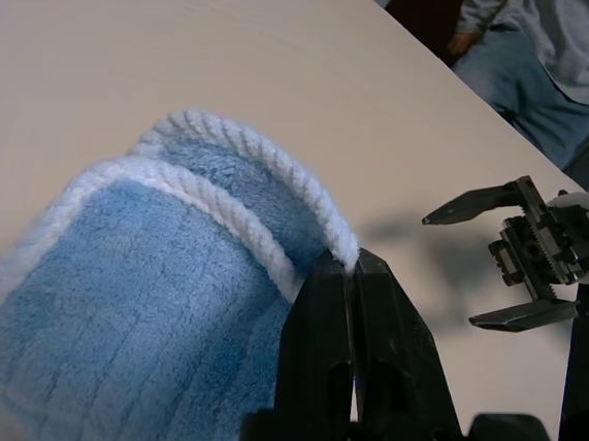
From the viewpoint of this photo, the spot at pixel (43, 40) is 0.314 m away.
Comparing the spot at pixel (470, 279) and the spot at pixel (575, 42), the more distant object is the spot at pixel (575, 42).
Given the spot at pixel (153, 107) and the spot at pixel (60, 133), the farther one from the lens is the spot at pixel (153, 107).
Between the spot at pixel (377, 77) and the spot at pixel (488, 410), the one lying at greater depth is the spot at pixel (377, 77).
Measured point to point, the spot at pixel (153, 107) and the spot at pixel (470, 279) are 0.323 m apart.
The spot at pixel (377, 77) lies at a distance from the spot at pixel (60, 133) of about 0.388 m.
